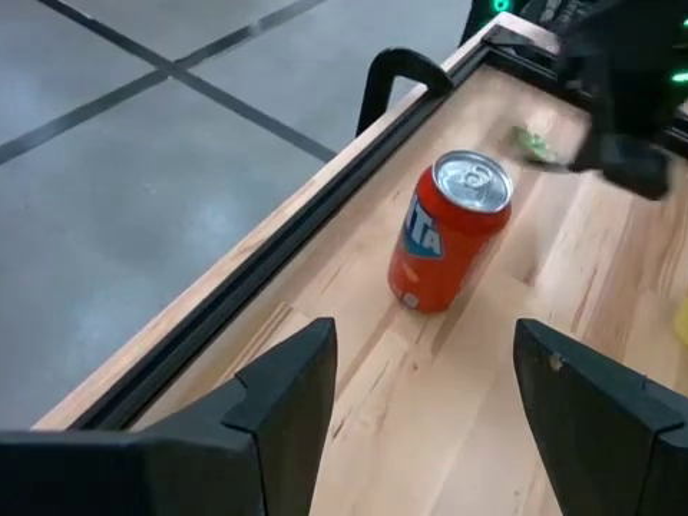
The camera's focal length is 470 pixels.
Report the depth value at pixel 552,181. about 0.495 m
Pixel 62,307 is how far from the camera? about 1.284 m
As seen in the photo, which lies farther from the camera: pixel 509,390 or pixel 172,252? pixel 172,252
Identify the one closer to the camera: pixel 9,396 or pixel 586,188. pixel 586,188
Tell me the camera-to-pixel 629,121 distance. about 0.320 m
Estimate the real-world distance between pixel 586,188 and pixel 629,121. about 0.188 m
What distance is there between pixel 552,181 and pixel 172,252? about 1.189 m
